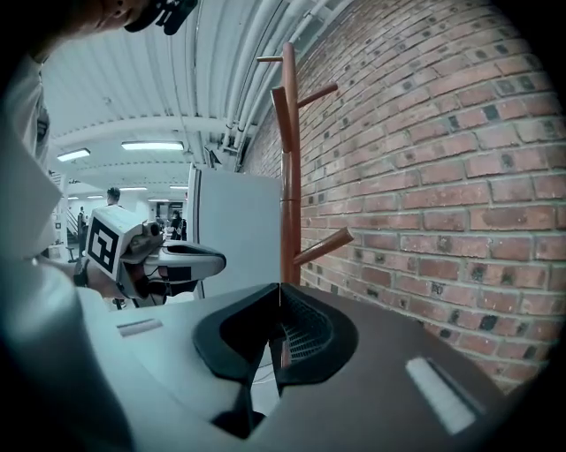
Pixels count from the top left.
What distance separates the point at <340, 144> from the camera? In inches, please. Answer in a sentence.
That's 18.9 inches.
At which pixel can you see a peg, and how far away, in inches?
<323, 247>, 6.2 inches
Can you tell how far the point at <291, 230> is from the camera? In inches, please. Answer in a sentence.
Its depth is about 7.5 inches.
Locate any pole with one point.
<289, 159>
